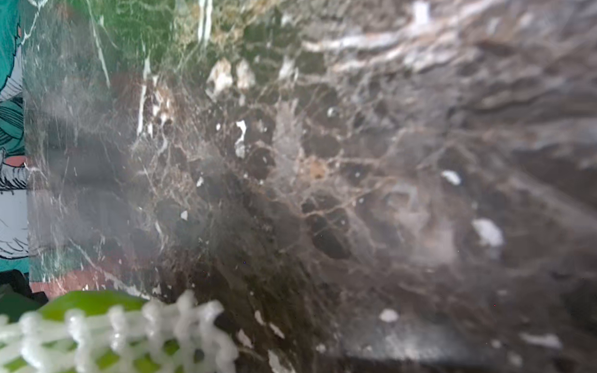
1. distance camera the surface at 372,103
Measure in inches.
3 in
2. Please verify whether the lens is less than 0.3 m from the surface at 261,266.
Yep
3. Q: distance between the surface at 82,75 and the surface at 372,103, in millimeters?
249 mm
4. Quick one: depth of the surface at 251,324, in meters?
0.12 m
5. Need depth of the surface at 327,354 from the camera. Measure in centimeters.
9 cm
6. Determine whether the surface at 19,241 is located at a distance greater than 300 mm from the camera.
Yep
